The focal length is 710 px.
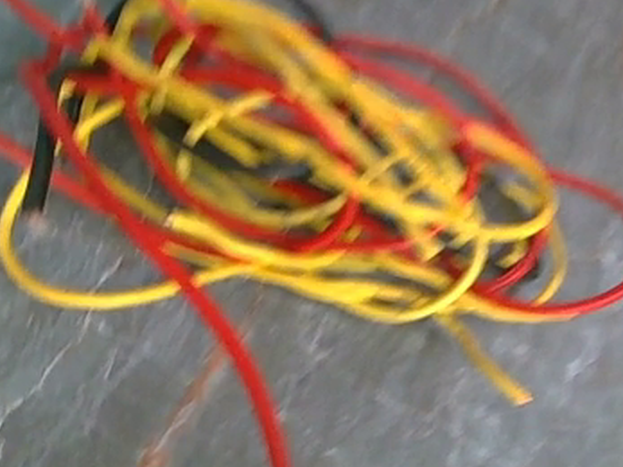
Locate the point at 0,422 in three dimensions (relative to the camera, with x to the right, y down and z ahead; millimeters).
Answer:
(-63, 39, 148)

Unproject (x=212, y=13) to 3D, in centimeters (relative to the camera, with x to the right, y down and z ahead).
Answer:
(-2.0, -4.6, 15.1)

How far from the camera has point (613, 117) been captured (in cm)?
25.1

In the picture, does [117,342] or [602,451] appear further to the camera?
[602,451]

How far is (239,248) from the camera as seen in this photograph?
0.514 feet

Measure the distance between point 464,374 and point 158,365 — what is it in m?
0.08

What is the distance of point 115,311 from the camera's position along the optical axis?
165mm

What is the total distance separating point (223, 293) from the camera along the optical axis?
175 millimetres

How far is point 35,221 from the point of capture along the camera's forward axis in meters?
0.17

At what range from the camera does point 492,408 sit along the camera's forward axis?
7.23 inches

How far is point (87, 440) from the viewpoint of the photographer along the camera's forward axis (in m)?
0.15

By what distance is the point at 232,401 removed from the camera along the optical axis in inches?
6.47

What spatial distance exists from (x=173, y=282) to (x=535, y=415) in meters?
0.10

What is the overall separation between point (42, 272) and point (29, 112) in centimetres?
4.3

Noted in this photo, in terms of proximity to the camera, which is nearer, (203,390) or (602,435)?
(203,390)

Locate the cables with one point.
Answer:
(309,185)

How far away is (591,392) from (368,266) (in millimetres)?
77

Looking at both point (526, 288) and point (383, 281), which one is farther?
point (526, 288)
